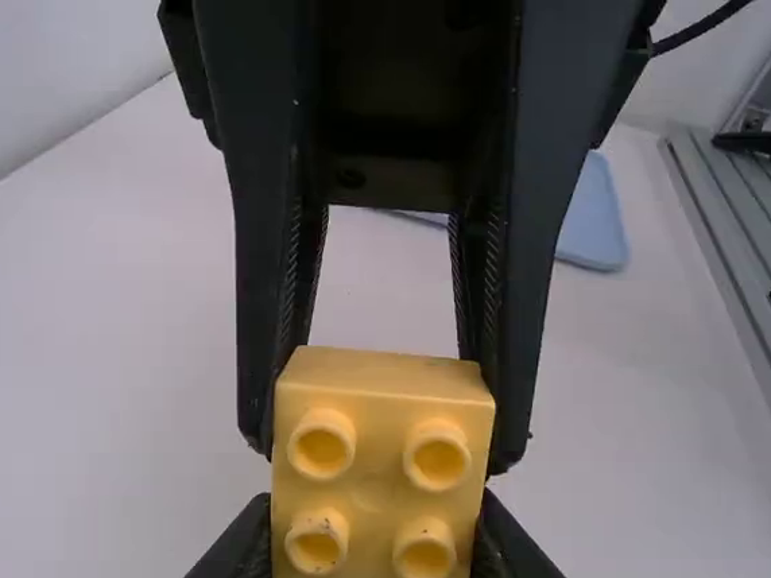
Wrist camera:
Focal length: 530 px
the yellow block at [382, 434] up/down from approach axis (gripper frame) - 25 mm up
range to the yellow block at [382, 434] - 77 mm
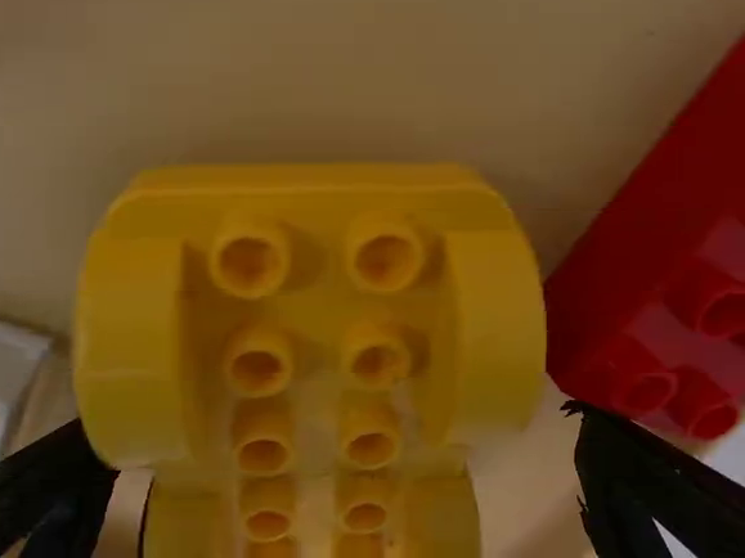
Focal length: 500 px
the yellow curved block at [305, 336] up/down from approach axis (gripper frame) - 33 mm up
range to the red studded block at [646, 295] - 73 mm
